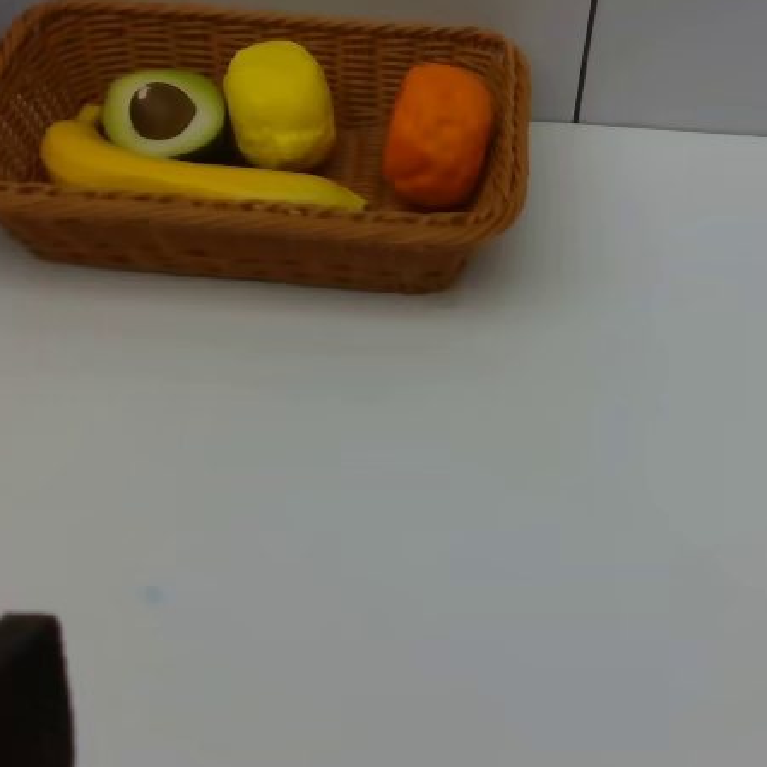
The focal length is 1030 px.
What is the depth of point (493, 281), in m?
0.571
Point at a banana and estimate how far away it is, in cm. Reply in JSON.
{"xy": [79, 158], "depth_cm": 54.2}
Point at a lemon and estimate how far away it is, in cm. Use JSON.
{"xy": [276, 86], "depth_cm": 55.1}
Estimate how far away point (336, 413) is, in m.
0.499
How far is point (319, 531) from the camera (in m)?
0.451
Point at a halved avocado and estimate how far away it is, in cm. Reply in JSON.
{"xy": [163, 112], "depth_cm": 55.8}
